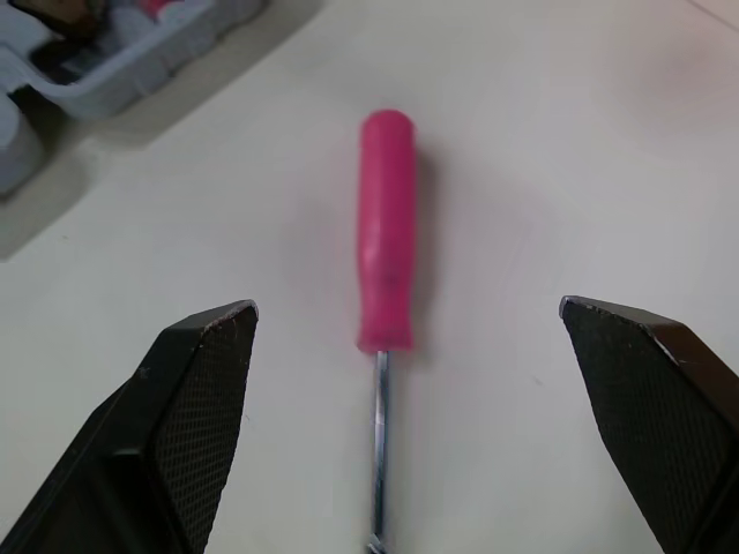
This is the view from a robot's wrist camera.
I wonder if the point at (654, 330) is further away from the camera than the pink screwdriver seen at (387, 231). Answer: nope
I wonder if the point at (343, 526) is further away from the camera than the point at (325, 214). Answer: nope
I wonder if the point at (425, 162) is further away from the camera than the point at (400, 209). Answer: yep
